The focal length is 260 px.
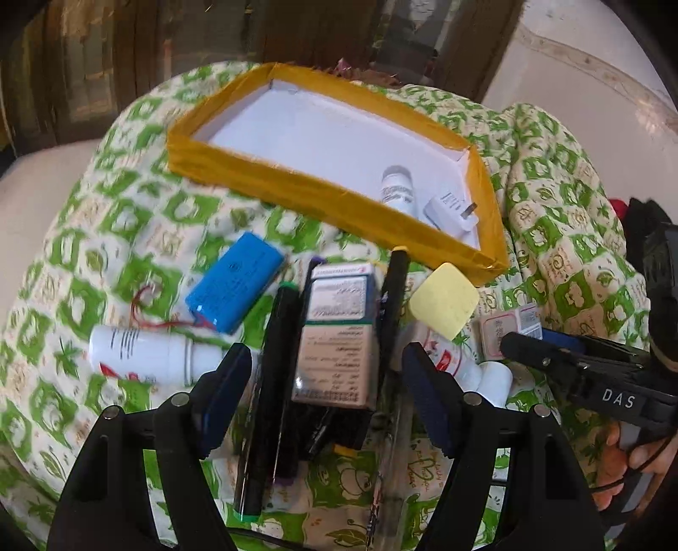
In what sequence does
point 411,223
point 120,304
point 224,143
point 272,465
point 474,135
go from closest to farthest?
point 272,465 → point 120,304 → point 411,223 → point 224,143 → point 474,135

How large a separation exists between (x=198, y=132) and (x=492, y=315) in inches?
11.94

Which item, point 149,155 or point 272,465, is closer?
point 272,465

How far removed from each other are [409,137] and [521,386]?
0.332 metres

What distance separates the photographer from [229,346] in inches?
5.63

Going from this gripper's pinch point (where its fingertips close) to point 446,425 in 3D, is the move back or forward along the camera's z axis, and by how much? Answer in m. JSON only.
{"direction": "back", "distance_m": 0.068}

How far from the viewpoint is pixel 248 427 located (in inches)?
4.41

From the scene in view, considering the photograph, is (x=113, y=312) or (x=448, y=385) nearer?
(x=448, y=385)

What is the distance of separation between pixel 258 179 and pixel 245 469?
18.8 centimetres

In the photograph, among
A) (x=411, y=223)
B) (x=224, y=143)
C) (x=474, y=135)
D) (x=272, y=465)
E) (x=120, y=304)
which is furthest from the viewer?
(x=474, y=135)

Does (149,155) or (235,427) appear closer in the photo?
(235,427)

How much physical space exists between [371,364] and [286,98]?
342 millimetres

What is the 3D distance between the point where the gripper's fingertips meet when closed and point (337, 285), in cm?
3.2

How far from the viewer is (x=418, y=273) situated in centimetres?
20.3

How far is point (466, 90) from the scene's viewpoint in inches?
31.34

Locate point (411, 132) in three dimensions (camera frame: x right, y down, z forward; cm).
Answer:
(12.2, -20.9, 31.7)

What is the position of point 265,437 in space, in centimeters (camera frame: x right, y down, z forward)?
(-3.0, 7.8, 11.0)

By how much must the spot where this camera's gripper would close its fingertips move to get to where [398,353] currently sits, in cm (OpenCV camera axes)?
(4.3, 1.0, 1.6)

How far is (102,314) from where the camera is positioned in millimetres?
118

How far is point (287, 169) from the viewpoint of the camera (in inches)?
6.64

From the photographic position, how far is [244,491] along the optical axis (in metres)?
0.092

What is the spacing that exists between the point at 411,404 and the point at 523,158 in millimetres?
333

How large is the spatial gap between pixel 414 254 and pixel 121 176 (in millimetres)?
272

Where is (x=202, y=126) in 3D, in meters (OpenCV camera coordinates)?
(-0.120, -0.148, 0.203)

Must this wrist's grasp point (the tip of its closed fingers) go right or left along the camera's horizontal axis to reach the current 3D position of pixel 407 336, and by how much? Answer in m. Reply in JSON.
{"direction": "right", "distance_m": 0.048}

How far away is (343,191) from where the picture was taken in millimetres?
172

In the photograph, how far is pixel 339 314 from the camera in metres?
0.126
